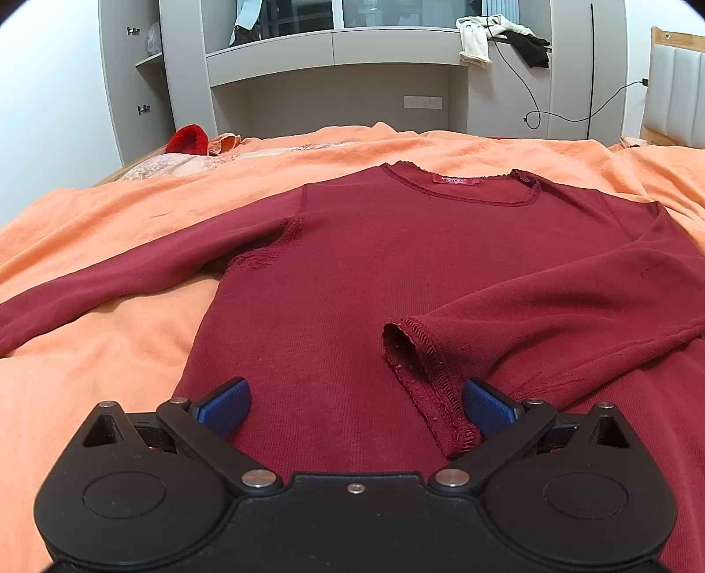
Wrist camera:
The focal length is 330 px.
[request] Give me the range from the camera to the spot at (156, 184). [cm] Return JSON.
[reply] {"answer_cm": 41.8}
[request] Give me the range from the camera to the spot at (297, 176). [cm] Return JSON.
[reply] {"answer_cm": 41.0}
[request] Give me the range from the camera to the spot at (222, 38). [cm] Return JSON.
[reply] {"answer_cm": 132.9}
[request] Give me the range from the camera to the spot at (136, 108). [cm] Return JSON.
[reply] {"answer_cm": 139.4}
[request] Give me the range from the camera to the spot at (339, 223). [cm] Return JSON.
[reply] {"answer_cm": 28.3}
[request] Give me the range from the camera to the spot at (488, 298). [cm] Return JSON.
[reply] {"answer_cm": 17.3}
